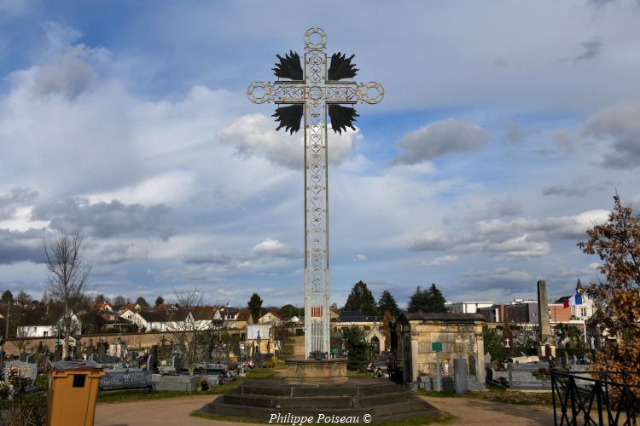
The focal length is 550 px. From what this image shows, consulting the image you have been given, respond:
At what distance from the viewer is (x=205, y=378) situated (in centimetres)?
2283

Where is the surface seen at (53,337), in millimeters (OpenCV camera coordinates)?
(-23252, 10900, 47531)

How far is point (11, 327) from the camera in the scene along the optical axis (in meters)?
53.6

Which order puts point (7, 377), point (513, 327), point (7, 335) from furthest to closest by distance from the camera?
1. point (513, 327)
2. point (7, 335)
3. point (7, 377)

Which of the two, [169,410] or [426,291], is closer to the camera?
[169,410]

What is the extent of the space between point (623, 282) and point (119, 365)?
2661 centimetres

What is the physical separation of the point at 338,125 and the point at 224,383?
14142 mm

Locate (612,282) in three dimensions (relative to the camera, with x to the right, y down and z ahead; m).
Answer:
(5.27, 1.25, 9.83)

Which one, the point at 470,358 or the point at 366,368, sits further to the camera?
the point at 366,368

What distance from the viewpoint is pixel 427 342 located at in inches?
887

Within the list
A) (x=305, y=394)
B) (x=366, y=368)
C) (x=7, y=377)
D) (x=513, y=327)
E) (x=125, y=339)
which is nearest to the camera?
(x=305, y=394)

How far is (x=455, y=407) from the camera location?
54.2 feet

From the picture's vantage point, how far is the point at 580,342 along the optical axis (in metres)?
57.8

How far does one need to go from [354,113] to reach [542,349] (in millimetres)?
26290

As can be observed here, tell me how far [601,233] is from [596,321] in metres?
1.63

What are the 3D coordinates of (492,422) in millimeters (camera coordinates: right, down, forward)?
(4326, 5245, 13648)

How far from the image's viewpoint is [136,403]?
1845cm

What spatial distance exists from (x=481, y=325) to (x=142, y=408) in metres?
14.1

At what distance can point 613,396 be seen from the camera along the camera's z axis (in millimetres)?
9852

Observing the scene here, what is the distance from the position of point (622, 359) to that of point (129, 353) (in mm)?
40997

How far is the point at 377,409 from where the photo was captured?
43.9 ft

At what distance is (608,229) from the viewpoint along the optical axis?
1008 centimetres

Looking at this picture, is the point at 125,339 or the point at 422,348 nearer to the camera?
the point at 422,348
